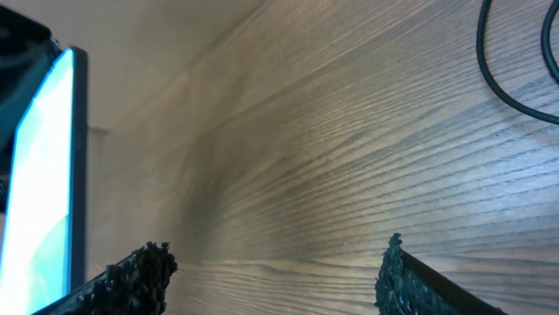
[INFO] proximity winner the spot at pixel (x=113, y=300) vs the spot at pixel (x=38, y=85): The spot at pixel (x=113, y=300).
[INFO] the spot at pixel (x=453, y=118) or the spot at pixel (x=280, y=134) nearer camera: The spot at pixel (x=453, y=118).
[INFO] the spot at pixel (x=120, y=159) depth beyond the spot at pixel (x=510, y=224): 548 mm.
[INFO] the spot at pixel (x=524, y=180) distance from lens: 196 mm.
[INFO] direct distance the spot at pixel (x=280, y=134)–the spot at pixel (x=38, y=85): 243 mm.
